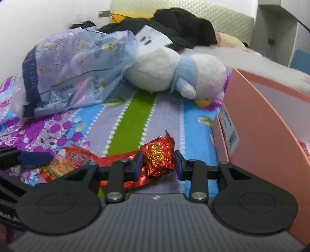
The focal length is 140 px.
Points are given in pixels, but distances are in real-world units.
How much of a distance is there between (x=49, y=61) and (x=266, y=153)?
33.7cm

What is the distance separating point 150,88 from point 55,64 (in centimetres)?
20.3

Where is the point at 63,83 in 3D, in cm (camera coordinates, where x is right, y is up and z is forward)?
(-19.6, 7.6, 24.6)

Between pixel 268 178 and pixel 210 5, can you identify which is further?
pixel 210 5

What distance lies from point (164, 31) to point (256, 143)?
610 mm

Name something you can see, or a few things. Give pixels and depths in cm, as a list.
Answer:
- pink box (261, 135): 10.0 cm
- crumpled red foil snack (158, 157): 13.3 cm
- red snack packet (72, 160): 16.5 cm

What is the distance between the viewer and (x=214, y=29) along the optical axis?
4.478 feet

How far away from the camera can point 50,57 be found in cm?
19.4

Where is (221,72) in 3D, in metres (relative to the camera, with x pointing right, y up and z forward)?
(0.130, 0.096, 0.257)

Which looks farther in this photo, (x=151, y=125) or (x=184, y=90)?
(x=184, y=90)

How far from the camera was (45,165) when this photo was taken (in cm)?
15.0

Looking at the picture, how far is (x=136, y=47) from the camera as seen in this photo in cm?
26.1

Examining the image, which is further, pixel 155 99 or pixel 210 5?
pixel 210 5

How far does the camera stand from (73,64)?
237 millimetres

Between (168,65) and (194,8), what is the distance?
5.268 feet

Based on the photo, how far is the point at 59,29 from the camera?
106.6 cm

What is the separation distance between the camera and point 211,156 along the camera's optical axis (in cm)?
19.4

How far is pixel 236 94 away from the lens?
0.538 ft
